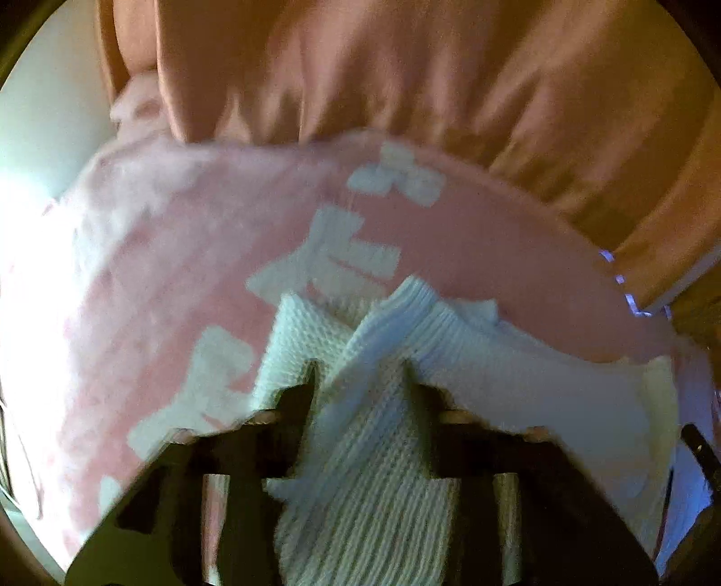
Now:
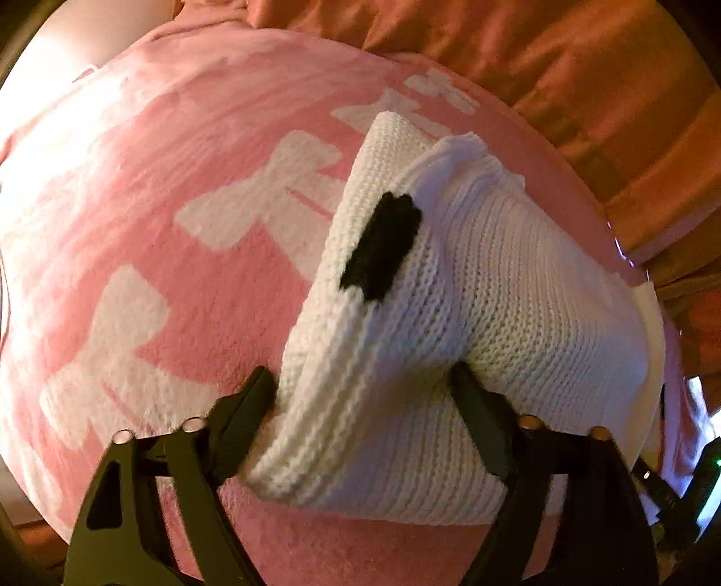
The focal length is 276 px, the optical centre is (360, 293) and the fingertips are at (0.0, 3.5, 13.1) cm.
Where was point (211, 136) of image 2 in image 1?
[137, 341]
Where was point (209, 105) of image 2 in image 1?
[134, 291]
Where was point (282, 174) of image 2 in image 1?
[198, 394]
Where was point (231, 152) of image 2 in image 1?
[155, 364]
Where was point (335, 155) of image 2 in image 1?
[246, 358]
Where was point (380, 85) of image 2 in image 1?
[313, 204]
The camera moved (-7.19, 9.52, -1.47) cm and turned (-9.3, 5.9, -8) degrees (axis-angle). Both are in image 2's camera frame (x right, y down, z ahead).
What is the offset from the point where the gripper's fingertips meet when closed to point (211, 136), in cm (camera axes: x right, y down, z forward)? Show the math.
Match in image 1: (137, 341)
Lens distortion: too large to triangulate
Depth: about 14.4 cm
Right of the camera: about -10.1 cm
Down from the camera: about -10.6 cm
From the fingertips = (right, down, depth) - fingertips = (-10.1, -10.6, 14.4) - (0.0, 3.5, 13.1) = (-10.1, -14.1, 1.3) cm
Between the fingers? no
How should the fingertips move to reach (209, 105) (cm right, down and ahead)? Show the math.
Match in image 1: (134, 291)
Lens distortion: too large to triangulate
Depth: about 15.4 cm
Right of the camera: about -11.9 cm
Down from the camera: about -14.7 cm
From the fingertips = (right, down, depth) - fingertips = (-11.9, -14.7, 15.4) - (0.0, 3.5, 13.1) = (-11.9, -18.2, 2.3) cm
Between the fingers? no
